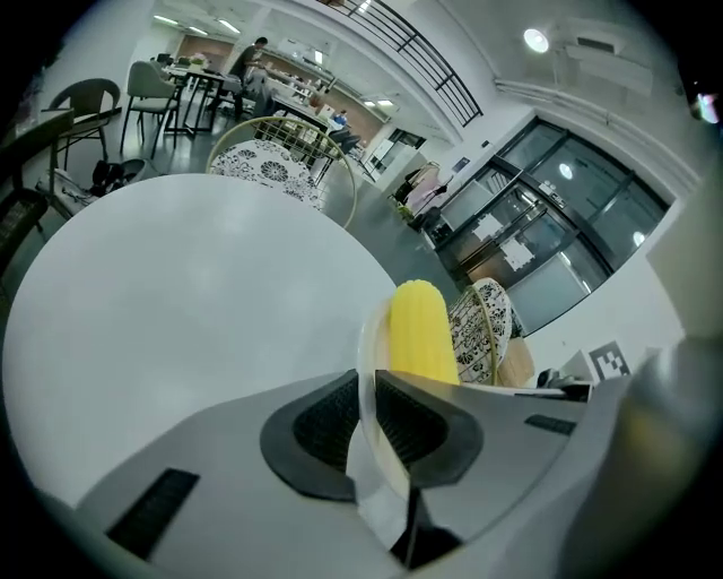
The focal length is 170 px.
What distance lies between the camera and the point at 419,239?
3382mm

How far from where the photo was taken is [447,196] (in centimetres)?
339.0

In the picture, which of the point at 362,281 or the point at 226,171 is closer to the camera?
the point at 362,281

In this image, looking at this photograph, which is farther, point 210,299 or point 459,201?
point 459,201

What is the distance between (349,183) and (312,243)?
133.74 inches

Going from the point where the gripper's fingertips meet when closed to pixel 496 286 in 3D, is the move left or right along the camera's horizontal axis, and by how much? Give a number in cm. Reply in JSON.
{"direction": "right", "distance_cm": 39.6}

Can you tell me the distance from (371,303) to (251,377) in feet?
0.577

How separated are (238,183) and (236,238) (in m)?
0.122

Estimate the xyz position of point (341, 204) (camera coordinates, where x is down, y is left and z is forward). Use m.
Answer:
(-1.169, 0.303, 2.212)

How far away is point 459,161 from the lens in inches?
122.72

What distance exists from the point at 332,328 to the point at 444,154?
16.918ft

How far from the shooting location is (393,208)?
12.144ft

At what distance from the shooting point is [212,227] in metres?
0.153

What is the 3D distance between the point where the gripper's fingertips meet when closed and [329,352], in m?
0.072

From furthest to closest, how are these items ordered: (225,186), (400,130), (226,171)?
(400,130) > (226,171) > (225,186)

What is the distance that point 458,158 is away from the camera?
313.8 cm

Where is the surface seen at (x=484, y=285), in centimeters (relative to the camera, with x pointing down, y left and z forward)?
(-1.0, -40.3, 50.4)

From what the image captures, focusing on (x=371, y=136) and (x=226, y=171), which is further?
(x=371, y=136)

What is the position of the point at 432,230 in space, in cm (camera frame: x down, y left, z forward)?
(-140.2, -163.8, 381.9)

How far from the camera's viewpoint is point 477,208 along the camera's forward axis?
10.048 feet

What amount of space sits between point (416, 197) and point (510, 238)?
2133 mm

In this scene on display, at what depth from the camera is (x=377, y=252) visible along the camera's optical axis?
198.1 cm

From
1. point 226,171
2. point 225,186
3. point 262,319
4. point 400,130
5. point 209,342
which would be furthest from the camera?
point 400,130

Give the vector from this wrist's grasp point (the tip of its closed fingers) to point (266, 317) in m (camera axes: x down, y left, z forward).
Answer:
(-0.026, 0.100, 0.037)

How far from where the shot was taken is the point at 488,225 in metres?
2.855

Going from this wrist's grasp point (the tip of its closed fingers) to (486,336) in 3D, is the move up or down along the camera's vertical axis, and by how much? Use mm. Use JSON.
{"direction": "down", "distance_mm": 78}

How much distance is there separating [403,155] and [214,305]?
548.6 cm
